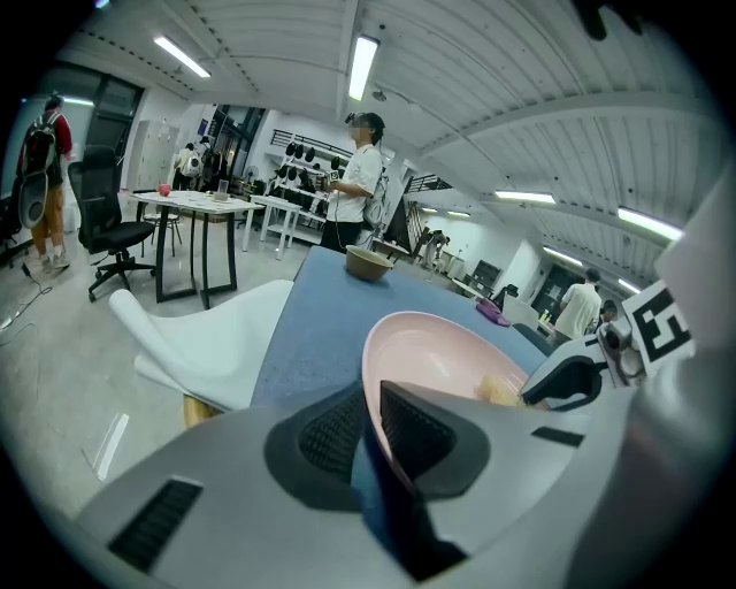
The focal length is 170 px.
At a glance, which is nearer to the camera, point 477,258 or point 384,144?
point 384,144

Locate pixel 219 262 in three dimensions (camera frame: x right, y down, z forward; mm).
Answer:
(-1594, -340, 1521)

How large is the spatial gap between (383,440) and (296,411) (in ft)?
0.231

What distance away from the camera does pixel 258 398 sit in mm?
102

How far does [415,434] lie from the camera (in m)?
0.070

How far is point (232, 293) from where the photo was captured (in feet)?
4.098

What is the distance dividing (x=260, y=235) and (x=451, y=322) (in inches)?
137.96

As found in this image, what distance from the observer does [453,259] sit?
462.2 cm

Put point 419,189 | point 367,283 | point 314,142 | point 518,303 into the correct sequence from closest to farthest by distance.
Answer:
point 367,283 < point 518,303 < point 314,142 < point 419,189

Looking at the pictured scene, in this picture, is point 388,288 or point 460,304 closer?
point 388,288

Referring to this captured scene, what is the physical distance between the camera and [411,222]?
5.012m

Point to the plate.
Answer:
(443, 351)

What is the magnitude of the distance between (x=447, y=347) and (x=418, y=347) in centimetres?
5.5

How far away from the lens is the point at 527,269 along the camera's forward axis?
3.429 m

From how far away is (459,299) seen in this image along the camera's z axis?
1.980ft

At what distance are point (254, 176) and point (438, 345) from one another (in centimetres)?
640.8

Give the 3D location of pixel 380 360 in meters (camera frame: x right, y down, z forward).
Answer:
(0.012, 0.063, 0.159)

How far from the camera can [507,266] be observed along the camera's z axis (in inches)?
141.52

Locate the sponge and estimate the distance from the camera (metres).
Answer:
(497,391), 0.144 metres
